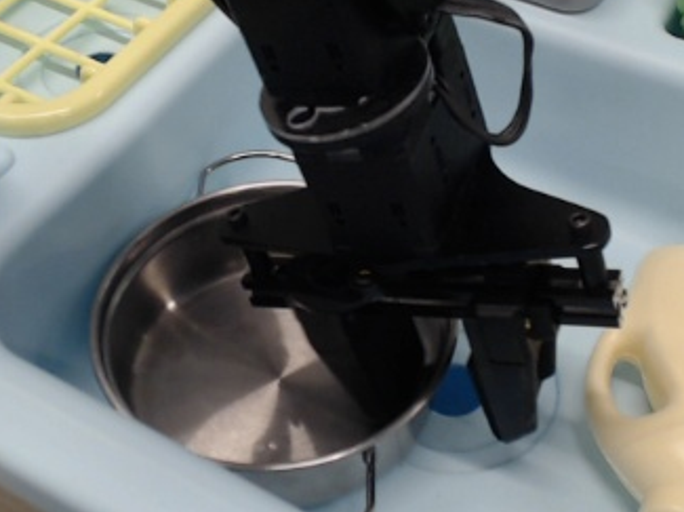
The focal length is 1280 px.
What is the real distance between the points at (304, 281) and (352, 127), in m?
0.071
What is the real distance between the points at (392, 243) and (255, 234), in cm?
4.3
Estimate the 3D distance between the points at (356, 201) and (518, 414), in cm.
7.5
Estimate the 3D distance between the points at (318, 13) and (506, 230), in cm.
7.4
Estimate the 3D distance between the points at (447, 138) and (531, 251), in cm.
3.4
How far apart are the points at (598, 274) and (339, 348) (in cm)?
7.2
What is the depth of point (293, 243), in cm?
31.9
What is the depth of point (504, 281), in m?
0.305
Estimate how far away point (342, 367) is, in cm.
33.7
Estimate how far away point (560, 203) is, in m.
0.300
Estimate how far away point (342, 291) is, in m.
0.327
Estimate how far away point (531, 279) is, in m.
0.307
